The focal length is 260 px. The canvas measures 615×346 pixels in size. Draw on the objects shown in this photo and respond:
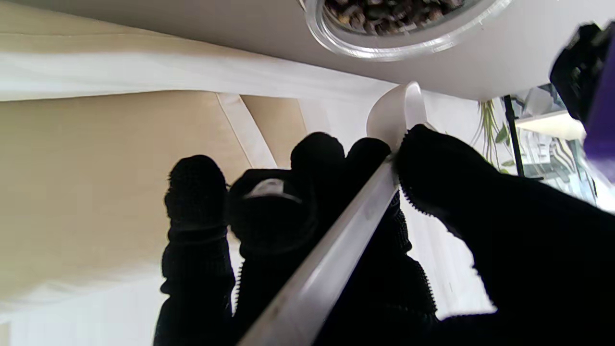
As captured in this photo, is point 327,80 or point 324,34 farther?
point 327,80

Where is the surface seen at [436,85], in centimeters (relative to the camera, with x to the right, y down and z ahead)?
(28.6, -19.8, 61.1)

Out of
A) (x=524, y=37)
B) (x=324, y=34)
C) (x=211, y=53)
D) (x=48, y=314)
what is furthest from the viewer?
(x=524, y=37)

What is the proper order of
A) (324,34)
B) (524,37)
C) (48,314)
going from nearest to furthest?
(324,34)
(48,314)
(524,37)

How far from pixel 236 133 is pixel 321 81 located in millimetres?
190

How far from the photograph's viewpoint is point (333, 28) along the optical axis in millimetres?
131

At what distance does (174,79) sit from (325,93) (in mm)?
240

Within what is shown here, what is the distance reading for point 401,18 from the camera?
0.143 m

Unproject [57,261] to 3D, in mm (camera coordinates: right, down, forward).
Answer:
(-238, 84, 239)

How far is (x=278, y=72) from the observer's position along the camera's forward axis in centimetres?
41.8

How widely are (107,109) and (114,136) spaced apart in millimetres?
33

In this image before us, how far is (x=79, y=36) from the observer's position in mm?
283

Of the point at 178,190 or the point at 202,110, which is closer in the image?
the point at 178,190

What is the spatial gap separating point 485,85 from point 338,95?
16.60 inches

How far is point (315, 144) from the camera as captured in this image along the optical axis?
0.094 metres

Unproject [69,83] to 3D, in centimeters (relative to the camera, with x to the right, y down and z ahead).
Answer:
(-25.7, -9.1, 27.2)

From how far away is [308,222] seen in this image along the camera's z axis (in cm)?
6.9

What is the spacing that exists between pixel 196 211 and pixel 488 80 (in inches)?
28.40

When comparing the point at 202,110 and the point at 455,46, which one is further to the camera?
the point at 455,46

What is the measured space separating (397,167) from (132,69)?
0.336 m

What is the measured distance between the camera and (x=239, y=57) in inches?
15.04

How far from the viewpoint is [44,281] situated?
0.232m

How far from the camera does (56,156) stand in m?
0.260
